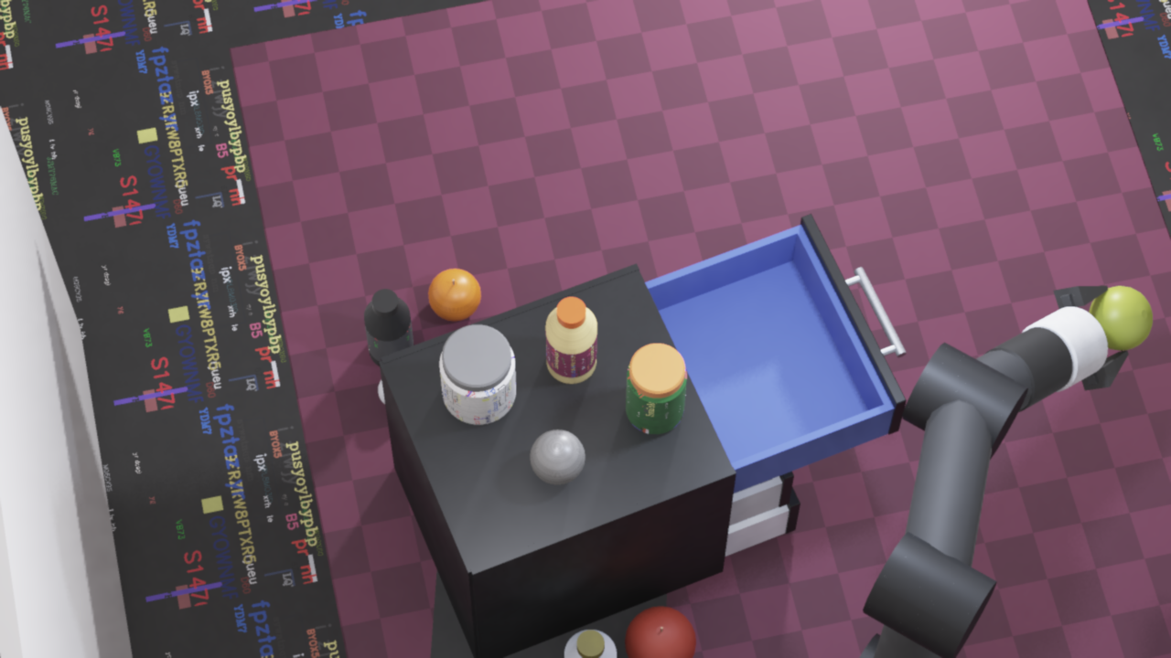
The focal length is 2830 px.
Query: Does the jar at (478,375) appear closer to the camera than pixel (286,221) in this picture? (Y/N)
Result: Y
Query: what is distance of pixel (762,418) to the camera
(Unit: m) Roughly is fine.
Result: 3.1 m
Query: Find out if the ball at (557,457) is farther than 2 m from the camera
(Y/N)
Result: Y
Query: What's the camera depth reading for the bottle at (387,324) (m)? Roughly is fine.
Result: 3.2 m
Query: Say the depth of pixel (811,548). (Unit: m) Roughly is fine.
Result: 3.2 m
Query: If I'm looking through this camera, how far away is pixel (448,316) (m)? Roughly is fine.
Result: 3.3 m
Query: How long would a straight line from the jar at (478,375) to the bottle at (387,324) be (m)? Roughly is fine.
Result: 0.4 m
